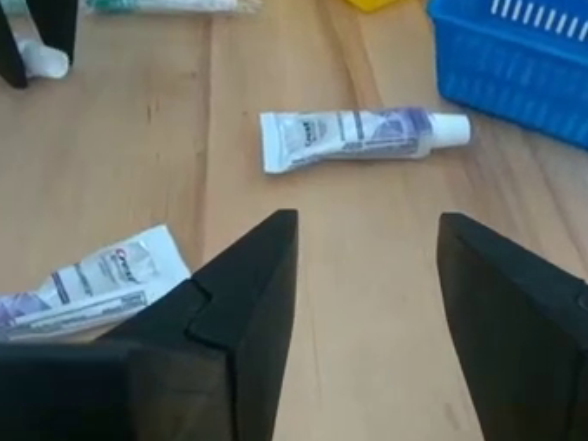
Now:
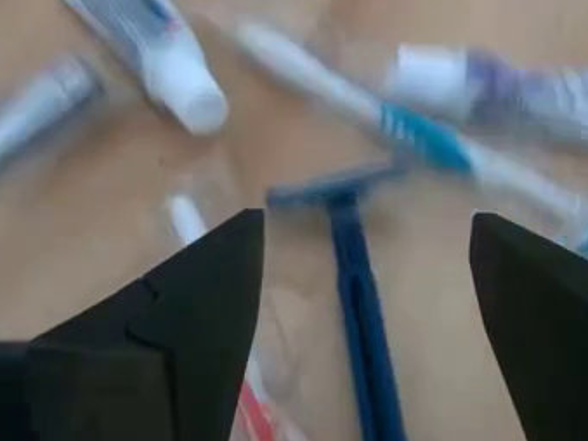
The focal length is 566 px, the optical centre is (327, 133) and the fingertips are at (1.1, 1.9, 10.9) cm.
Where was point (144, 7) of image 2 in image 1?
out of view
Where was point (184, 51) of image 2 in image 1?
out of view
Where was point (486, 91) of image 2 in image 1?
out of view
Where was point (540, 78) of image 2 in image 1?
[27, 296]
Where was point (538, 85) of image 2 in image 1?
[26, 302]
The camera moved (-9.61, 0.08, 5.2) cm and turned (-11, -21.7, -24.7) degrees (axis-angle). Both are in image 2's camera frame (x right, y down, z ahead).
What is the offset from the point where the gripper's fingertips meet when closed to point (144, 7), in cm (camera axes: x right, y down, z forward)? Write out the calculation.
Match in image 1: out of view, so can't triangulate
Estimated depth ≈ 18.9 cm
Right of the camera = (x - centre x) * depth / focal length = (144 - 327) * 18.9 / 566 = -6.1 cm
Down from the camera = (y - centre y) * depth / focal length = (7 - 133) * 18.9 / 566 = -4.2 cm
Offset = (right, down, depth) - fingertips = (-6.1, -4.2, 18.9) - (1.1, 1.9, 10.9) = (-7.2, -6.1, 8.0) cm
Is that point where the fingertips would close? no
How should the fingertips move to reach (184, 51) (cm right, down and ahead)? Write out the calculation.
Match in image 1: out of view, so can't triangulate
Estimated depth ≈ 17.5 cm
Right of the camera = (x - centre x) * depth / focal length = (184 - 327) * 17.5 / 566 = -4.4 cm
Down from the camera = (y - centre y) * depth / focal length = (51 - 133) * 17.5 / 566 = -2.5 cm
Offset = (right, down, depth) - fingertips = (-4.4, -2.5, 17.5) - (1.1, 1.9, 10.9) = (-5.5, -4.4, 6.6) cm
Is that point where the fingertips would close? no
